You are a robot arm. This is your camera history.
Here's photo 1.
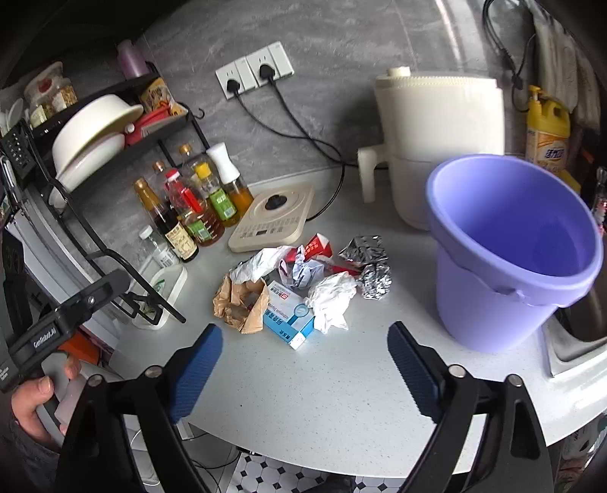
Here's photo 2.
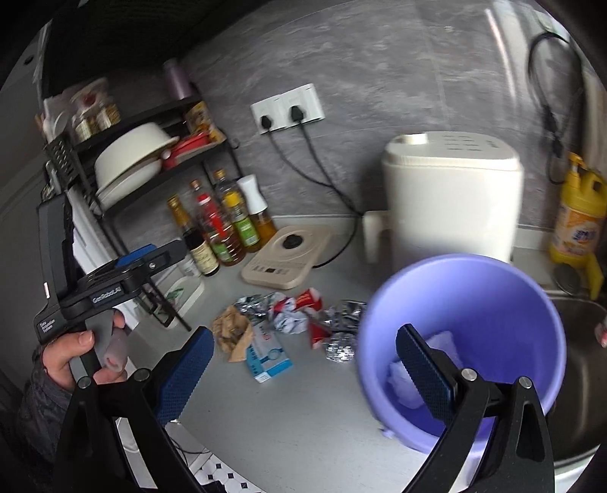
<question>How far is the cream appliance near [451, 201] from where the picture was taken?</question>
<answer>around 8.6 inches</answer>
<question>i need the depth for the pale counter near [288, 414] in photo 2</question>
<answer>around 11.1 inches</answer>
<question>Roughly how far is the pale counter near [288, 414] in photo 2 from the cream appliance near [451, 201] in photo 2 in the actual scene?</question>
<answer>around 13.7 inches</answer>
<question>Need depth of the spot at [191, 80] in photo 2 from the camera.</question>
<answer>around 19.0 inches</answer>
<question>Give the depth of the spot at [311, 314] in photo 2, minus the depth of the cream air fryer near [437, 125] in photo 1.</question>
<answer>7.3 inches</answer>
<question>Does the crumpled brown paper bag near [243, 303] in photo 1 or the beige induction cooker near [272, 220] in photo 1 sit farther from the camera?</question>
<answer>the beige induction cooker</answer>
